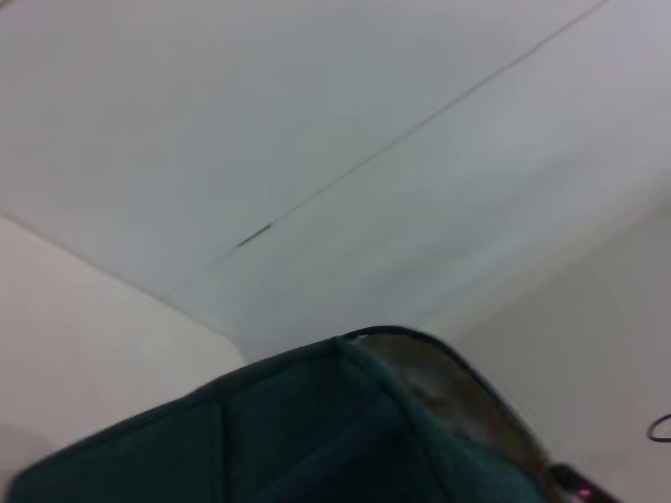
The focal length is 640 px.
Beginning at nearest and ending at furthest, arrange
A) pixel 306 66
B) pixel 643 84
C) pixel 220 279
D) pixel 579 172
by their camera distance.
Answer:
1. pixel 306 66
2. pixel 220 279
3. pixel 643 84
4. pixel 579 172

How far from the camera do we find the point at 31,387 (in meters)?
0.394

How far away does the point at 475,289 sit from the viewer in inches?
53.77

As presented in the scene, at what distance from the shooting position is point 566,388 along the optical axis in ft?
5.176

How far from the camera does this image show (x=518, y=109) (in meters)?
0.769

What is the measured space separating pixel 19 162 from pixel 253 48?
18.6 centimetres

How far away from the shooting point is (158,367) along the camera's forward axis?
1.978 ft

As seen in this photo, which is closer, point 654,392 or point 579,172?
point 579,172

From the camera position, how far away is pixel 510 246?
122.7cm

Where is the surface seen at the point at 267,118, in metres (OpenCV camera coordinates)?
(-0.052, -0.117, 0.549)

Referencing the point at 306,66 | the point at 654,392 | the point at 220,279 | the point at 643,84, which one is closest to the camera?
the point at 306,66

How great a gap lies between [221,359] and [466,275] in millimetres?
593

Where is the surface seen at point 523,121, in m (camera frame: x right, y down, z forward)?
(0.243, -0.167, 0.802)

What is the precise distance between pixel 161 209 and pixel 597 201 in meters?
0.978

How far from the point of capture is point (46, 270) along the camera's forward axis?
1.663 feet

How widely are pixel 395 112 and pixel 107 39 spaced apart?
0.311m

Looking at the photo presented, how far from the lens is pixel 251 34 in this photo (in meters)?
0.464

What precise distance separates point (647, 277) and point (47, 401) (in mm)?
1538

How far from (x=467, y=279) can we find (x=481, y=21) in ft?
2.411

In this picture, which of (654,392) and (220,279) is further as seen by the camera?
(654,392)

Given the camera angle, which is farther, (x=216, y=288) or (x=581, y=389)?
(x=581, y=389)

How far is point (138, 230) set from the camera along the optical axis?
0.588 meters

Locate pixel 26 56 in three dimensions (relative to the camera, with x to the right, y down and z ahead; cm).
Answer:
(-18.3, -12.1, 39.1)
